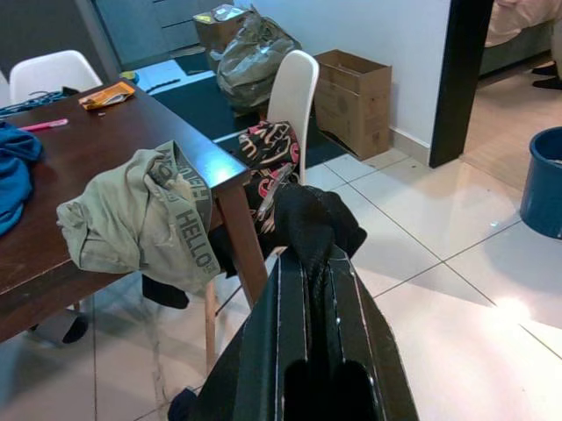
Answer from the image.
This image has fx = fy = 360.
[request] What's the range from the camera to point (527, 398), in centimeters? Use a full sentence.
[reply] Point (527, 398) sits 81.3 centimetres from the camera.
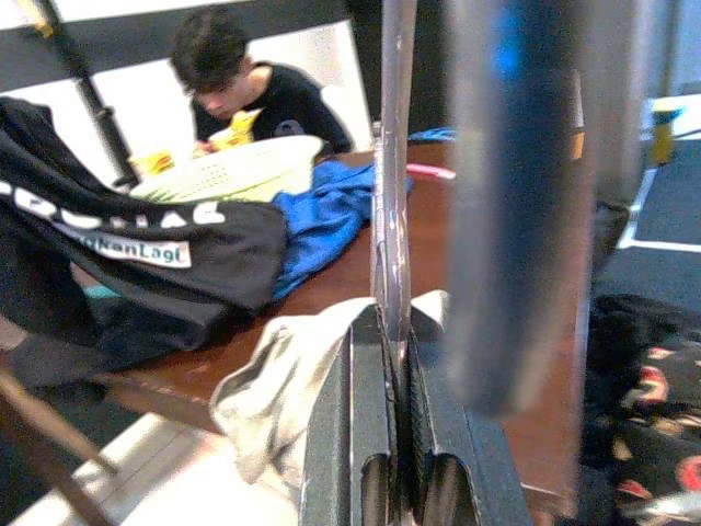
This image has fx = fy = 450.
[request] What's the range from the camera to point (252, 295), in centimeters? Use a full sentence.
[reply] Point (252, 295) sits 43.3 centimetres from the camera.
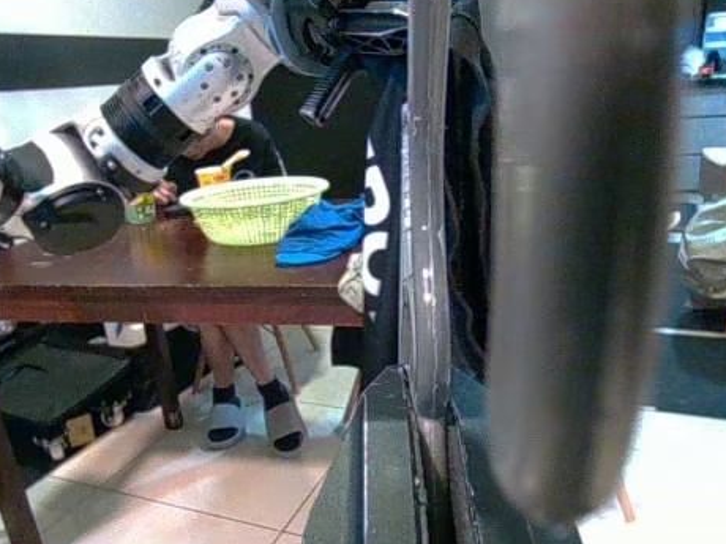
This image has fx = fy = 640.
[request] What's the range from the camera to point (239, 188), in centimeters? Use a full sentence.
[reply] Point (239, 188) sits 111.3 centimetres from the camera.
